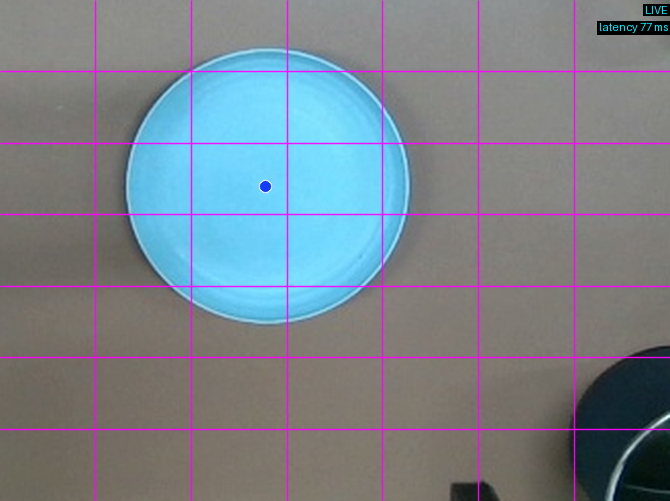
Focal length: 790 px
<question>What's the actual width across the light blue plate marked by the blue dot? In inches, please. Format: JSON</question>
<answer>{"answer_in": 8.1}</answer>
